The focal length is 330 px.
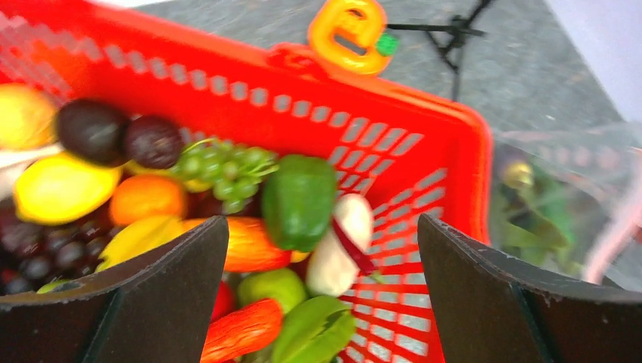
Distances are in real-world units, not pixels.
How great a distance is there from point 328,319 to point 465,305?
0.234 m

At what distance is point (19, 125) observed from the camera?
289 mm

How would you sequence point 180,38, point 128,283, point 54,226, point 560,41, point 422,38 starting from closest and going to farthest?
1. point 128,283
2. point 180,38
3. point 54,226
4. point 422,38
5. point 560,41

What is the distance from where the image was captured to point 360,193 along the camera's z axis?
37.3 centimetres

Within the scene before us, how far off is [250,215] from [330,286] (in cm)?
11.2

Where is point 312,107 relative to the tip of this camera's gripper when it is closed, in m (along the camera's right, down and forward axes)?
(-0.009, -0.077, 0.102)

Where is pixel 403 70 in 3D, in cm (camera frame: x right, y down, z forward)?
(12.5, -18.2, 53.2)

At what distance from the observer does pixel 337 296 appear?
1.143 ft

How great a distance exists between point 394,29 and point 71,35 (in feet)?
1.521

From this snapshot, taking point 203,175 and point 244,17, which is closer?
point 203,175

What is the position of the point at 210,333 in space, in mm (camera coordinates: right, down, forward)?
(-93, 122, 262)

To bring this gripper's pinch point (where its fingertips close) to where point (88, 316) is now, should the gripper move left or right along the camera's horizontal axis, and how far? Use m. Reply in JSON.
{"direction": "left", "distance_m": 0.043}

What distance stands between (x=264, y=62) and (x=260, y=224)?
16.0 cm

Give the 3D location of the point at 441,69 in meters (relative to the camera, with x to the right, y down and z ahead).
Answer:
(0.194, -0.191, 0.548)

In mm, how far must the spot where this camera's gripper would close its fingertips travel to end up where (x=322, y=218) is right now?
140

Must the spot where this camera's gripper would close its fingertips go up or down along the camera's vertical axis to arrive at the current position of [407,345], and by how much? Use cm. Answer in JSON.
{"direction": "down", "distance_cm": 9.9}

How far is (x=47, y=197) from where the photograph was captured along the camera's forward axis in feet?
0.956

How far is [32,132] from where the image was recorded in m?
0.297

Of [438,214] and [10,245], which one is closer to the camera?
[438,214]

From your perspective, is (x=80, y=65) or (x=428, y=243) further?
(x=80, y=65)

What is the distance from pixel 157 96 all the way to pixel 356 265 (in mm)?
234

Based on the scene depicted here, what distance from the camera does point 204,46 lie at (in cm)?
21.8

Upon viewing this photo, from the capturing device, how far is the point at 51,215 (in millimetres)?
296

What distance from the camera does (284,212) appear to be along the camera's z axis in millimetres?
284

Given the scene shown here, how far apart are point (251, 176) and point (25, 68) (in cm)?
21.3

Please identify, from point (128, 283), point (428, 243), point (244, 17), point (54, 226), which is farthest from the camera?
point (244, 17)

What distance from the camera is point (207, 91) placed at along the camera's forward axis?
0.259 meters
